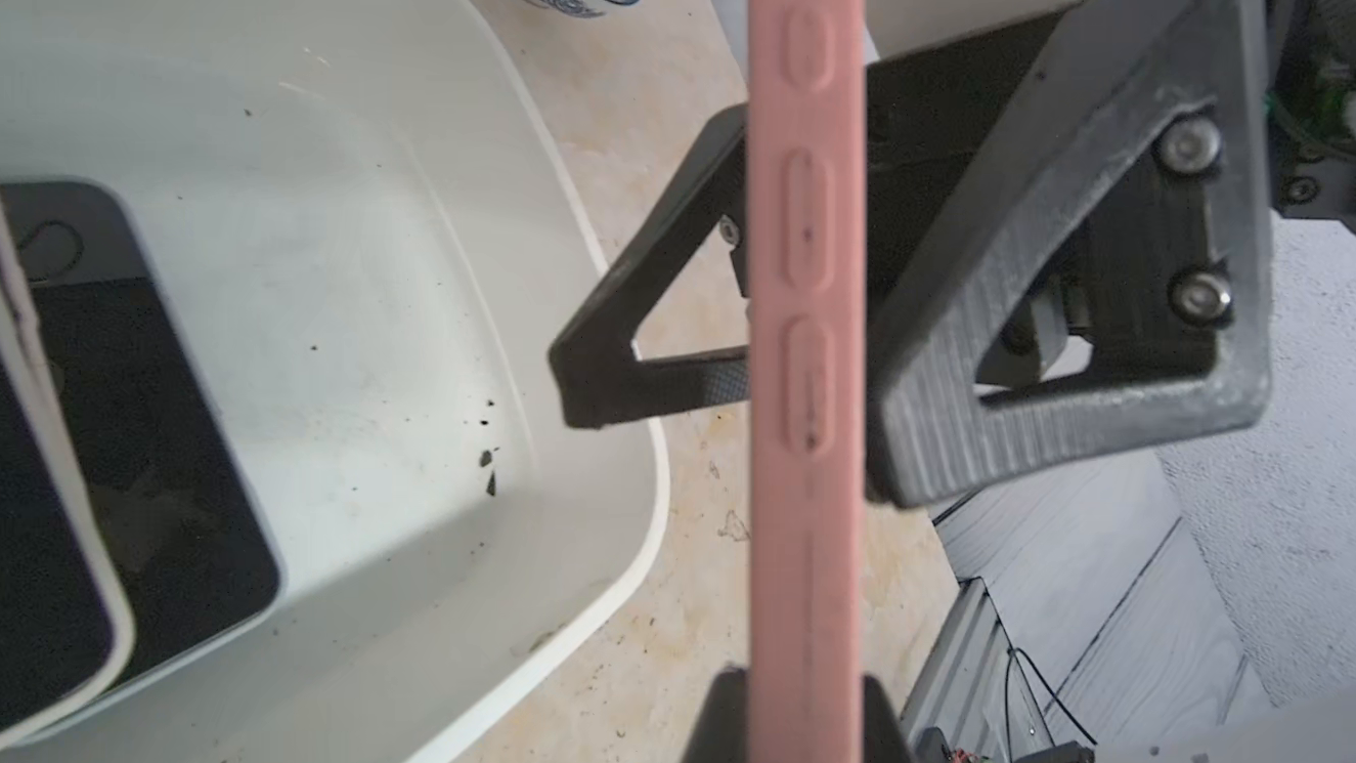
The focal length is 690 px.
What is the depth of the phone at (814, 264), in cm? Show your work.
Actual size ≈ 1.0 cm
Opposite edges: (748, 264), (865, 264)
Size in pixels = 865 - 748 = 117 px
Distance from the camera = focal length * actual size / size in pixels = 690 * 1.0 / 117 = 5.9 cm
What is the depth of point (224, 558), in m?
0.221
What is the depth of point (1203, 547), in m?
0.646
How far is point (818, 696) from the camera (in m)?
0.062
